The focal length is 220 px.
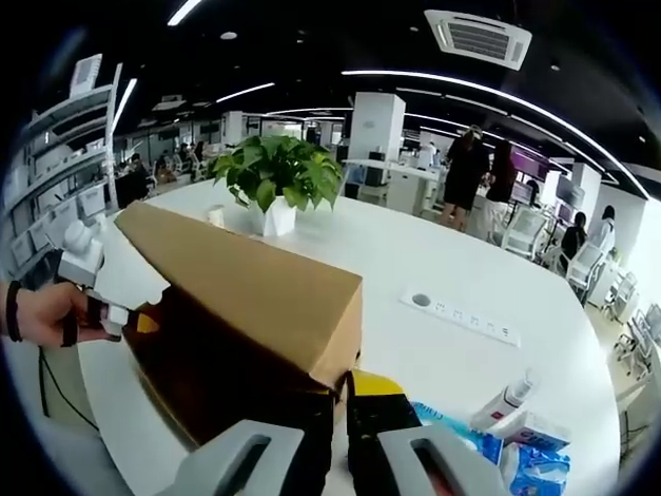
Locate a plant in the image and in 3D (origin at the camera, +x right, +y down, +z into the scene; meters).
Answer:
(276, 178), at (-0.137, -0.176, 0.536)

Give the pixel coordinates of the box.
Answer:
(247, 310)

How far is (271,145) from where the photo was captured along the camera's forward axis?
18.37 inches

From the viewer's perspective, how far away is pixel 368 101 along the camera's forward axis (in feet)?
14.942

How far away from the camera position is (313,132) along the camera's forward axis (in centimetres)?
575.5

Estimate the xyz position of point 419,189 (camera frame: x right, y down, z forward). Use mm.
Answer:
(1235, -844, 2895)

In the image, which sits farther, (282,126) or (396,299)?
(282,126)

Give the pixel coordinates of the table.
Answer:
(415,259)

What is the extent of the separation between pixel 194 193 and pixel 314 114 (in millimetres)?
5713

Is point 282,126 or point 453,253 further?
point 282,126

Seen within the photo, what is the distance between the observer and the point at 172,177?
425.3 centimetres

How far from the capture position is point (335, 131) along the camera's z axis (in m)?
5.605

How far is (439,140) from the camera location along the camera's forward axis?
205.65 inches

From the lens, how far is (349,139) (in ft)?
16.917

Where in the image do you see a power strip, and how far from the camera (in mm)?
[463,310], 411 mm

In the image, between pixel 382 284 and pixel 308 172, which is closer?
pixel 382 284

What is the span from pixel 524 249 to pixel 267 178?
2.557 metres

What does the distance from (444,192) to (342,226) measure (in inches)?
86.98

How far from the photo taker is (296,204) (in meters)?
0.568

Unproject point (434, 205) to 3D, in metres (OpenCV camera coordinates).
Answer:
(1.433, -0.613, 2.809)

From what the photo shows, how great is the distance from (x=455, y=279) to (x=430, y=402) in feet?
1.230
